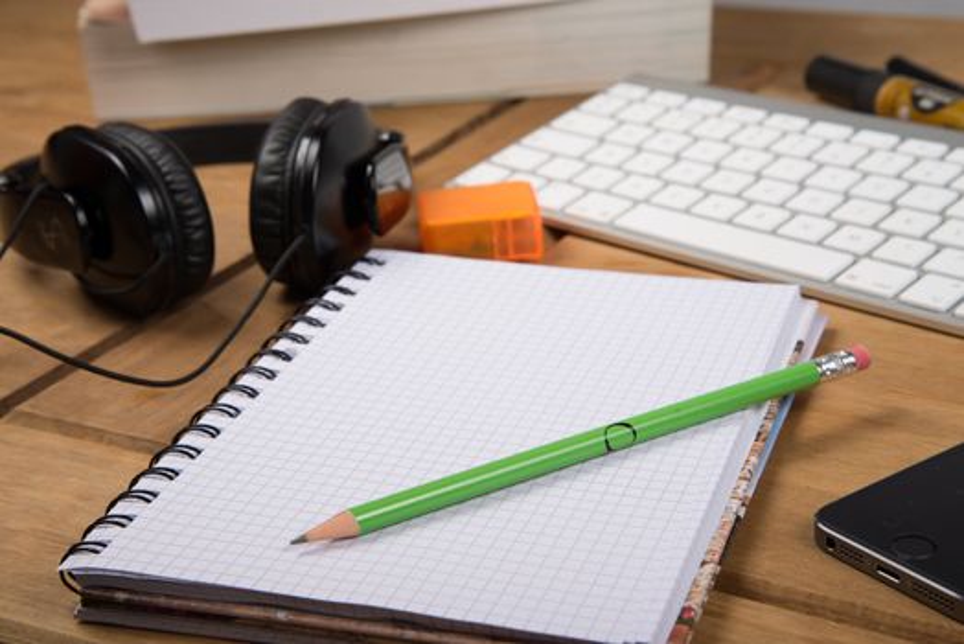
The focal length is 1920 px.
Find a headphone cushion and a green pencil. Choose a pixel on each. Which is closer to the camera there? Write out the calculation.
Headphone cushion: pixel (183, 201), depth ≈ 68.2 cm
Green pencil: pixel (584, 446), depth ≈ 58.3 cm
Compare the depths: 58.3 < 68.2
Closer to the camera: green pencil
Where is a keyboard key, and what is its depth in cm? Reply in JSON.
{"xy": [736, 243], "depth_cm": 71.2}
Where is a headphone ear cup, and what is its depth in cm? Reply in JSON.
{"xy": [276, 183], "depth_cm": 68.1}
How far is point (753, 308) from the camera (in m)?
0.658
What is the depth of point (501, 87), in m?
0.906
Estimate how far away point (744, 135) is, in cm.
79.6
